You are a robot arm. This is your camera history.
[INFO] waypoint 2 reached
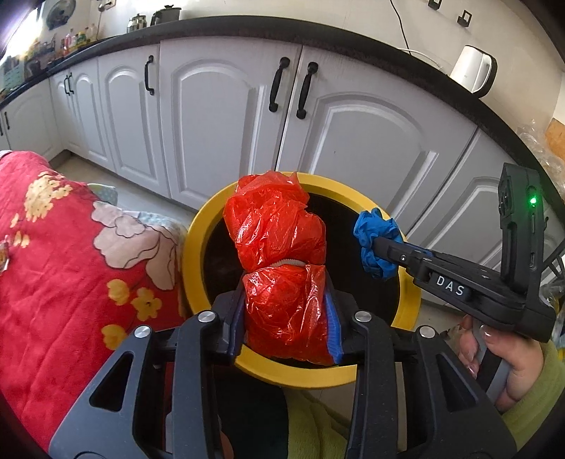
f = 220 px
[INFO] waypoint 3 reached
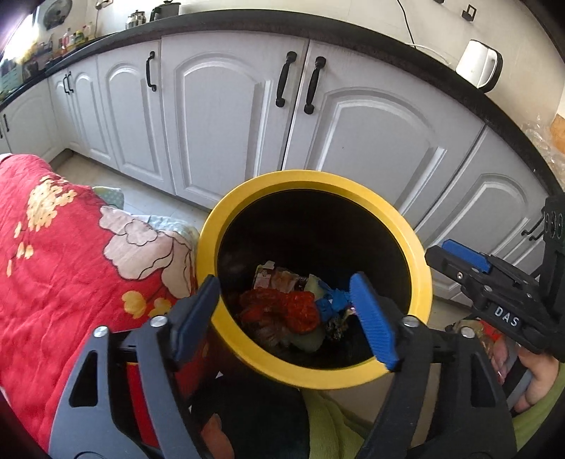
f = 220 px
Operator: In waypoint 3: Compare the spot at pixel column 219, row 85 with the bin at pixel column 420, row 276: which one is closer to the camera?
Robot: bin at pixel column 420, row 276
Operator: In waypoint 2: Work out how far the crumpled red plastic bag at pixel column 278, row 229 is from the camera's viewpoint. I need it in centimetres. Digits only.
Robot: 10.8
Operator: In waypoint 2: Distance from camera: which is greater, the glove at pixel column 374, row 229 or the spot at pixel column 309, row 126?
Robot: spot at pixel column 309, row 126
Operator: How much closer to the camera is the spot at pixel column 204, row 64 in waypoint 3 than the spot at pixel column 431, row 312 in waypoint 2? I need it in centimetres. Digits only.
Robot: 31.4
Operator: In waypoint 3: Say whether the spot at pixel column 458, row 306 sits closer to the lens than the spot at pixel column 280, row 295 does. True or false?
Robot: false
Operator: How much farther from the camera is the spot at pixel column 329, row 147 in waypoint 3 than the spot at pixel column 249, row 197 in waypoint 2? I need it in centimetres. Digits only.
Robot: 32.9
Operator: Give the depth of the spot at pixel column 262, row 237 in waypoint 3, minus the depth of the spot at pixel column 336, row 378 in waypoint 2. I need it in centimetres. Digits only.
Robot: 21.1
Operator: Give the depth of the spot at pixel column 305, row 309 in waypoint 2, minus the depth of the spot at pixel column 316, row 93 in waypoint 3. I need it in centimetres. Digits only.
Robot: -28.6
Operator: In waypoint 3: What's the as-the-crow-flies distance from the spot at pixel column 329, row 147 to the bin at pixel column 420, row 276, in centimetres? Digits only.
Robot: 33.5
